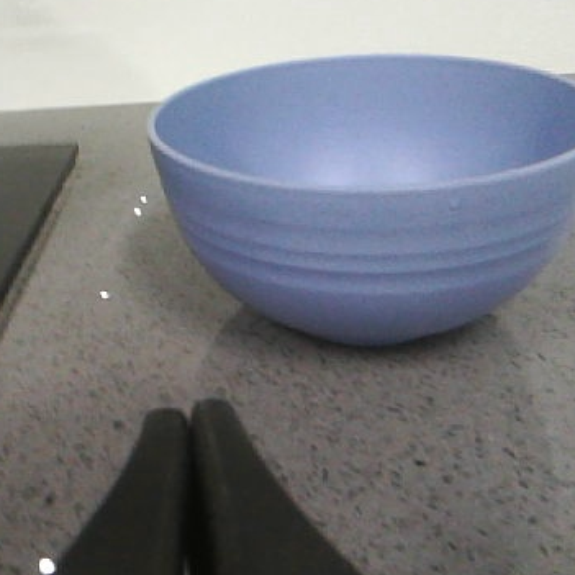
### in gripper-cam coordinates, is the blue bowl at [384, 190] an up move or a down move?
up

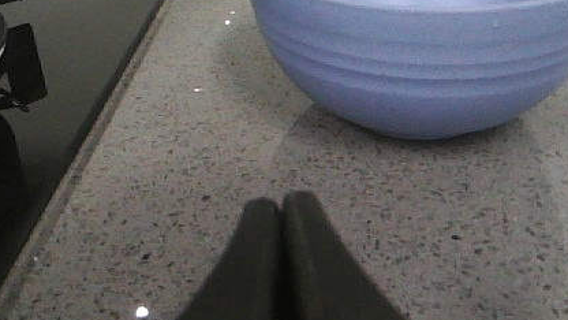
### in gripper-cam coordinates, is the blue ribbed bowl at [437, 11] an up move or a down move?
up

